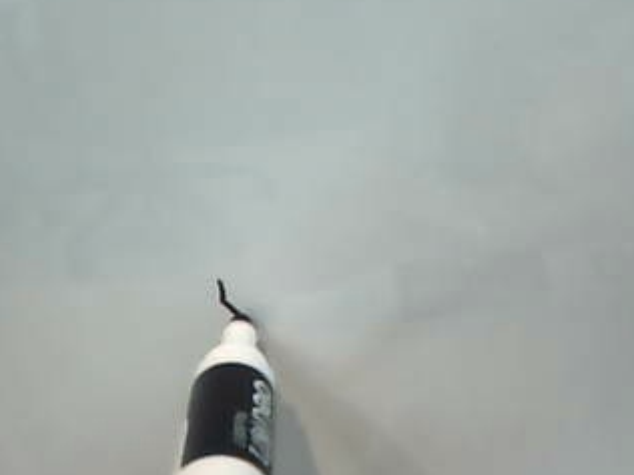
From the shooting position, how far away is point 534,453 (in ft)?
0.463

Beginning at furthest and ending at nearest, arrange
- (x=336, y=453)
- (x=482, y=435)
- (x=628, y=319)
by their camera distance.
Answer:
(x=336, y=453)
(x=482, y=435)
(x=628, y=319)

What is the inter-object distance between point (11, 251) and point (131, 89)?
0.098 metres

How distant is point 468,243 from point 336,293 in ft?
0.110

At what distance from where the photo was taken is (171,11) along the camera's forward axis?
16.8 cm

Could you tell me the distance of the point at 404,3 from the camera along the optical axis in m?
0.130

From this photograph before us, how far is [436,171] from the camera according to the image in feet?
0.446

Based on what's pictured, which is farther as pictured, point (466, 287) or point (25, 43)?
point (25, 43)

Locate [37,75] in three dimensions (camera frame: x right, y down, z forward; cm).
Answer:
(-6.6, -3.8, 21.3)

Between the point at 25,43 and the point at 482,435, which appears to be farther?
the point at 25,43

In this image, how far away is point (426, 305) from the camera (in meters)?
0.148

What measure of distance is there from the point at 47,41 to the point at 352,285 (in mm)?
96

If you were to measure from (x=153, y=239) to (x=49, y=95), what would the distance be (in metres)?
0.044

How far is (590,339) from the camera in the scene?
12.7cm

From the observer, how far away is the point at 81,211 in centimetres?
22.2

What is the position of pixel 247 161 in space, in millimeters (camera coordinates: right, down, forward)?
(-13, -14, 168)

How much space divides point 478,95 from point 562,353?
0.039m

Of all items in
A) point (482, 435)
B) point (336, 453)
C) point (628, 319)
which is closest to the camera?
point (628, 319)

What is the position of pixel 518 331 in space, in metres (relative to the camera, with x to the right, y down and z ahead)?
(0.030, 0.014, 0.135)

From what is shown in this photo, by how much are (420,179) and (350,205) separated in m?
0.017

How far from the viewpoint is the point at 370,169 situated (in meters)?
0.146

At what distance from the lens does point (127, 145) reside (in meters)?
0.195

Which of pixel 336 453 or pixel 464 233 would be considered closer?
pixel 464 233
